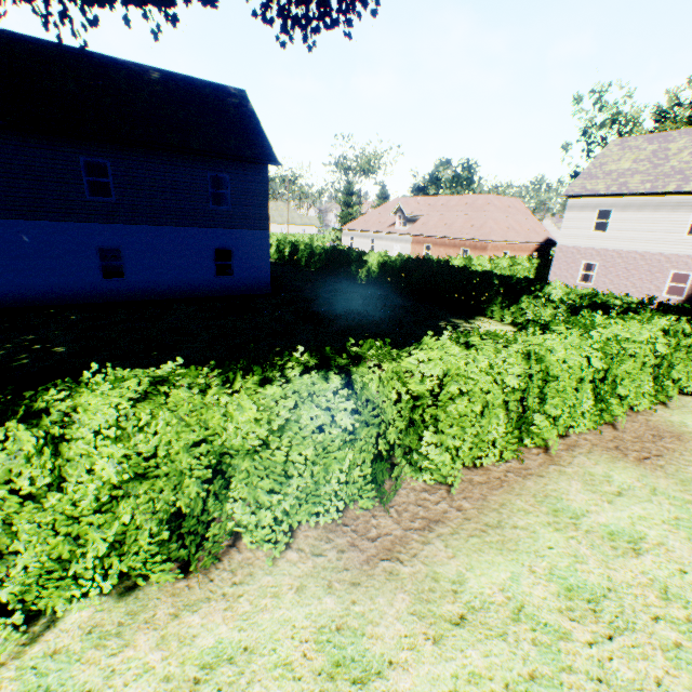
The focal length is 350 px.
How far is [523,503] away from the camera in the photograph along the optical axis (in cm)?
558

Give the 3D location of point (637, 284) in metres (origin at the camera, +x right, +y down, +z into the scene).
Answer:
(18.86, -3.95, 22.39)

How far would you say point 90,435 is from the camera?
10.5 feet

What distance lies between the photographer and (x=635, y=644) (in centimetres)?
371

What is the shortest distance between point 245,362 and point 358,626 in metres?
3.27

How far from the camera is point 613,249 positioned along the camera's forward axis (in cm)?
2322

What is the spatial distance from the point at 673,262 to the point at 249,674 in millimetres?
28224

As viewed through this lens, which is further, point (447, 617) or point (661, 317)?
point (661, 317)

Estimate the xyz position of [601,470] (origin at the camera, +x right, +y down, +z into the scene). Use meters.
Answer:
(4.78, 2.34, 6.47)

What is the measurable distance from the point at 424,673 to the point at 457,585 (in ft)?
3.52

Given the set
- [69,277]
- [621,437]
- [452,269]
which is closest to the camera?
[621,437]

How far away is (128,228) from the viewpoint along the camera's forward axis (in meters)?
15.8

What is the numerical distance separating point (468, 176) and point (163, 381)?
57.7 metres

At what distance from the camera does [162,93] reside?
1742 cm

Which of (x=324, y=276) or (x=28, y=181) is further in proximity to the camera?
(x=324, y=276)

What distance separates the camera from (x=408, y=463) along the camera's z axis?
6359 millimetres

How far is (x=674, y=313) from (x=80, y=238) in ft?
71.6

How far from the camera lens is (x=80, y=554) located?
333cm

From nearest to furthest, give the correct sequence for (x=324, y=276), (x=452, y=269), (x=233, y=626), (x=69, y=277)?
(x=233, y=626)
(x=69, y=277)
(x=452, y=269)
(x=324, y=276)

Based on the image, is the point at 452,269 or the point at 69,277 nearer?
the point at 69,277

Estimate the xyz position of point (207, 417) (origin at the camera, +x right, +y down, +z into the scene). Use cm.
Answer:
(-143, 74, 357)

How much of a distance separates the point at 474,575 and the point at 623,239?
26636 mm

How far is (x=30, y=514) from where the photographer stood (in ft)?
10.0
